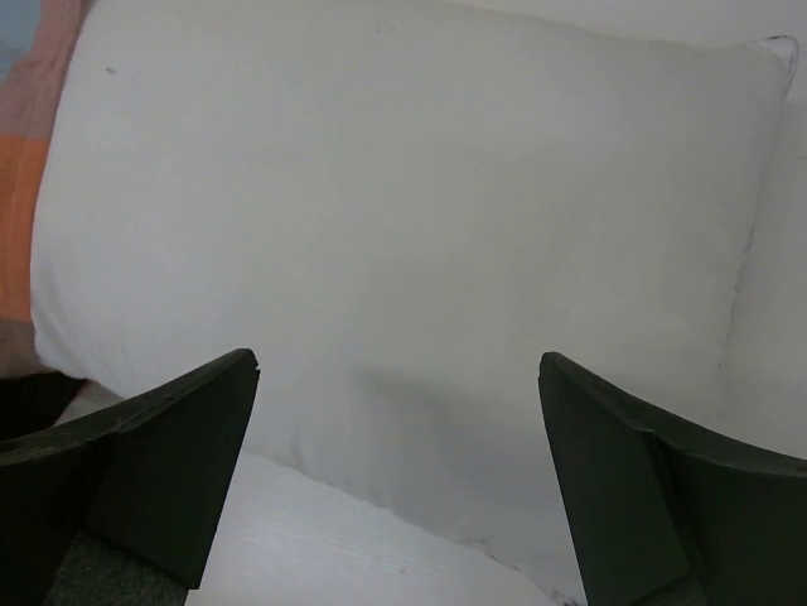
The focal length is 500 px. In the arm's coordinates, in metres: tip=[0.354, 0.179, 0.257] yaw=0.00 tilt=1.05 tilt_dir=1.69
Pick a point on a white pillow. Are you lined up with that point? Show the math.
White pillow: at (405, 198)
Spot straight below the gripper: (438, 370)
Offset right in the picture ≈ -0.015 m
Offset up in the picture ≈ 0.081 m
Picture right, in the arm's axes = (cos(yaw), sin(yaw)) = (cos(0.00), sin(0.00)) = (1.000, 0.000)
Picture up, in the arm's axes = (-sin(yaw), cos(yaw)) = (0.000, 1.000)
Move = offset right × picture right + offset up × picture up = -0.015 × (1.000, 0.000) + 0.081 × (0.000, 1.000) = (-0.015, 0.081) m
Goal = tip + move = (0.354, 0.179) + (-0.015, 0.081) = (0.339, 0.260) m
Distance to move = √((-0.015)² + 0.081²) = 0.082 m
Lined up (within 0.02 m)? 0.082 ≥ 0.02, so no
